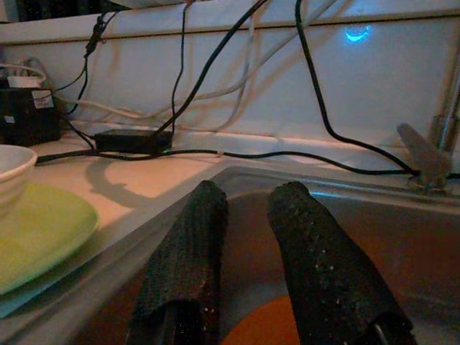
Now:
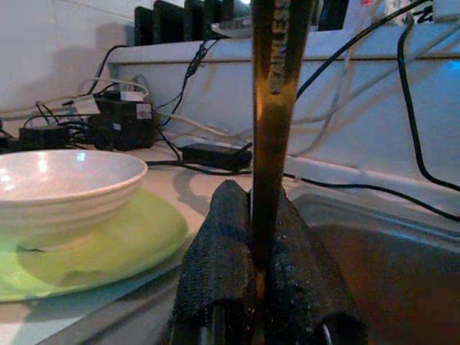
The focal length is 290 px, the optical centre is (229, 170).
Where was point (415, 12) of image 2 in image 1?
out of view
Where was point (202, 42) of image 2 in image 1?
[99, 15]
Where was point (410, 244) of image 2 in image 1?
[325, 200]
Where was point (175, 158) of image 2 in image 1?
[88, 148]
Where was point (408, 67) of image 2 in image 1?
[308, 31]
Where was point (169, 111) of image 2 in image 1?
[74, 97]
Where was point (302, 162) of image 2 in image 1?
[223, 136]
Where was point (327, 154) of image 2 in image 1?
[245, 125]
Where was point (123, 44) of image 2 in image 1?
[5, 20]
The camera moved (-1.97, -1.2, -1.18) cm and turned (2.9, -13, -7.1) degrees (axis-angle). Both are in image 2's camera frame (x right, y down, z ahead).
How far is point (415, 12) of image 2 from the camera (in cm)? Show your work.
Match in image 1: out of view, so can't triangulate
Depth: about 36.3 cm
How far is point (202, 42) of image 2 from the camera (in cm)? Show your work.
Match in image 1: (99, 15)
Lens distortion: small
With the camera's turn undone = (99, 15) rotated by (-2.9, 13, 7.1) degrees = (191, 33)
Parallax in x = 191 - 202 = -11 px
Pixels from centre = 191 - 229 = -38 px
Depth = (focal length * move right - pixels from centre * move ahead) / parallax = (290 * (-1.97) - (-38) * (-1.18)) / (-11) = (-571.3 - 44.84) / (-11) = -616.14 / (-11) = 56.0 cm
